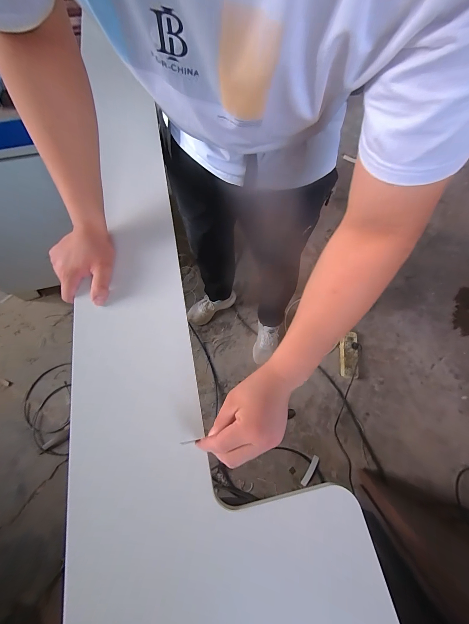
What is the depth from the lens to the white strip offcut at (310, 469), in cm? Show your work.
Opposite edges: (317, 456), (302, 487)
True size parallel to the image plane ≈ 14.6 cm
Size in the image = √((317 - 302)² + (487 - 456)²) = 34 px
Focal length ≈ 250 px
Depth = focal length × true size / size in the image = 250 × 14.6 / 34 = 107.4 cm
